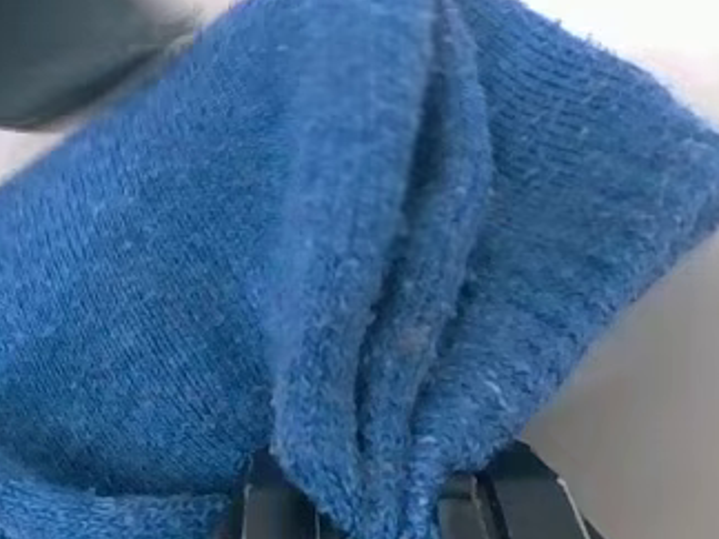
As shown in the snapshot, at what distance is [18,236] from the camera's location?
0.343 ft

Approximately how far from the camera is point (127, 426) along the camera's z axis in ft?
0.307

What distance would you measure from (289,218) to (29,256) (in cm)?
3.6

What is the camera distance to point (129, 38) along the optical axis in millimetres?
131

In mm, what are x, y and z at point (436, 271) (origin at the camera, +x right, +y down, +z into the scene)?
(7, 0, 80)

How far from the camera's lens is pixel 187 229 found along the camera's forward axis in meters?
0.100

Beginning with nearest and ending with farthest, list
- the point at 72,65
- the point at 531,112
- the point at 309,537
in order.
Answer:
the point at 309,537 < the point at 531,112 < the point at 72,65

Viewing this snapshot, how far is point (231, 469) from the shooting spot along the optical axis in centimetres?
9.0

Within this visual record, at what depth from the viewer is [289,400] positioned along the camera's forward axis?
75 mm

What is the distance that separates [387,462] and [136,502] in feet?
0.099

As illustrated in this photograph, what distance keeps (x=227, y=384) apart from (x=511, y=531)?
0.120ft

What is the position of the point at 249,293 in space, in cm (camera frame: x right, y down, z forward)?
(-1.2, 0.3, 9.5)

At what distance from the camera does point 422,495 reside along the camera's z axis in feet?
0.233

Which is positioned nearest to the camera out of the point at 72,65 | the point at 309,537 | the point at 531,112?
the point at 309,537

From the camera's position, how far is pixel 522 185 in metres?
0.089

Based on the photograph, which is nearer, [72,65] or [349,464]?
[349,464]

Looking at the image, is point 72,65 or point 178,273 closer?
point 178,273

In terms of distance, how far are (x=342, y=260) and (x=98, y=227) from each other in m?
0.039

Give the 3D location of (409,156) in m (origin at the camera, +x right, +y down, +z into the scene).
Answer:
(0.004, -0.010, 0.083)

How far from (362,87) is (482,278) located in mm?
21

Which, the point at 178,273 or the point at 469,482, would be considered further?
the point at 178,273

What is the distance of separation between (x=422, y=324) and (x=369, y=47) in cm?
2.7

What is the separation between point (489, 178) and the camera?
8.7 cm
